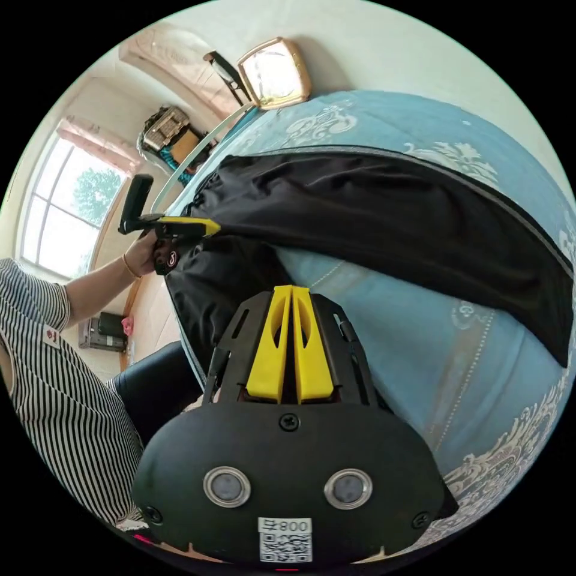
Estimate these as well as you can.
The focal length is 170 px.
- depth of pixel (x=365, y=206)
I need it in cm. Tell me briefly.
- It's roughly 22.8 cm from the lens.
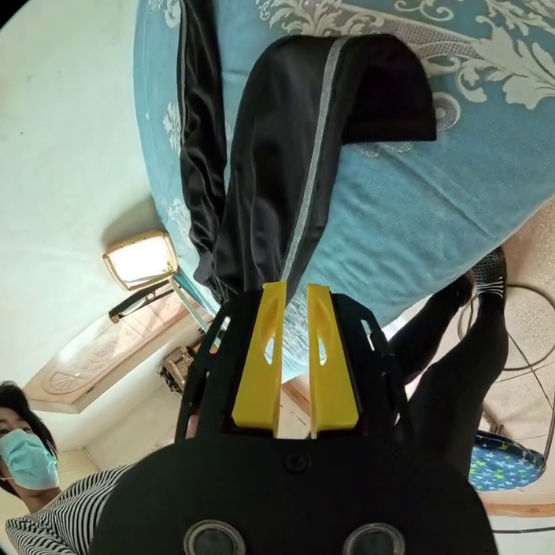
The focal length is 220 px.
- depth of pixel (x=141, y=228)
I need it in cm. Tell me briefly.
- It's roughly 115.7 cm from the lens.
